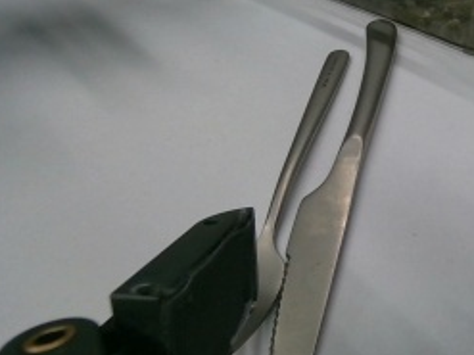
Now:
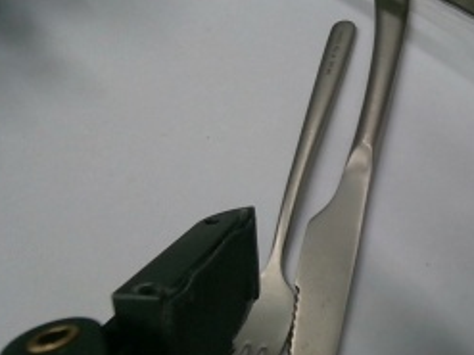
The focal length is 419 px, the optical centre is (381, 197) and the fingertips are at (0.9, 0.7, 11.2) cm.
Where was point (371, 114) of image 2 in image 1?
[362, 114]
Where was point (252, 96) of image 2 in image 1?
[253, 107]
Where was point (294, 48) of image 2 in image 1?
[293, 71]
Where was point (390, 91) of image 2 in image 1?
[379, 99]
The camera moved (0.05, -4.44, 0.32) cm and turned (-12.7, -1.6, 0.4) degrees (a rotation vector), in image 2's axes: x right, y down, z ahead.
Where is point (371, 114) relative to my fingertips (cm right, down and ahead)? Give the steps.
Match in image 1: (362, 114)
Lens distortion: small
Without the rotation = (362, 114) rotated by (12.7, 1.6, -0.4) degrees = (372, 12)
Parallax in y = 12 − 114 = -102 px
Pixels from centre = 12 − 197 = -185 px
Depth = (focal length × move down − pixels from centre × move ahead) ÷ parallax = (419 × (-4.44) − (-185) × 0.32) ÷ (-102) = (-1860.36 − (-59.2)) ÷ (-102) = -1801.16 ÷ (-102) = 17.7 cm
Right of the camera = (x − centre x) × depth ÷ focal length = (371 − 381) × 17.7 ÷ 419 = -0.4 cm
Down from the camera = (y − centre y) × depth ÷ focal length = (114 − 197) × 17.7 ÷ 419 = -3.5 cm
From the fingertips = (right, down, depth) − fingertips = (-0.4, -3.5, 17.7) − (0.9, 0.7, 11.2) = (-1.3, -4.2, 6.5) cm
Would closing now pinch that exact spot? no
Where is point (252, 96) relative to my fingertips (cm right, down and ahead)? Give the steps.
Match in image 1: (253, 107)
Lens distortion: small
Without the rotation = (253, 107) rotated by (12.7, 1.6, -0.4) degrees = (255, 5)
Parallax in y = 5 − 96 = -91 px
Pixels from centre = 5 − 197 = -192 px
Depth = (focal length × move down − pixels from centre × move ahead) ÷ parallax = (419 × (-4.44) − (-192) × 0.32) ÷ (-91) = (-1860.36 − (-61.44)) ÷ (-91) = -1798.92 ÷ (-91) = 19.8 cm
Right of the camera = (x − centre x) × depth ÷ focal length = (252 − 381) × 19.8 ÷ 419 = -6.1 cm
Down from the camera = (y − centre y) × depth ÷ focal length = (96 − 197) × 19.8 ÷ 419 = -4.8 cm
From the fingertips = (right, down, depth) − fingertips = (-6.1, -4.8, 19.8) − (0.9, 0.7, 11.2) = (-7.0, -5.5, 8.6) cm
Would closing now pinch that exact spot? no
